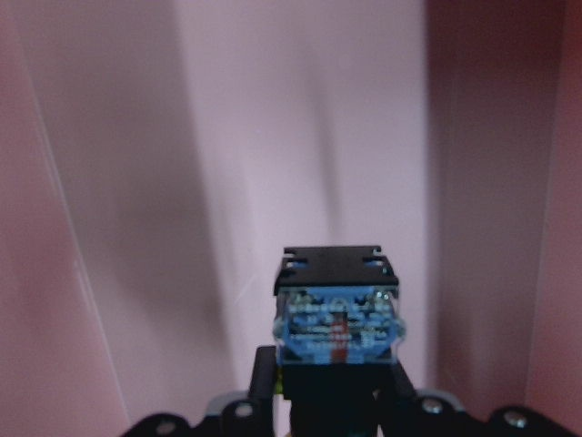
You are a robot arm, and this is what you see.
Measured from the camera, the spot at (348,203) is 188 millimeters away.
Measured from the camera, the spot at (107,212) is 179 millimeters away.
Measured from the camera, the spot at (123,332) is 197 millimeters away.
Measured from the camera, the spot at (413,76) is 174 millimeters away.
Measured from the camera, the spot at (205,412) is 114 millimeters away.
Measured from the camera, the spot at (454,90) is 178 millimeters away.
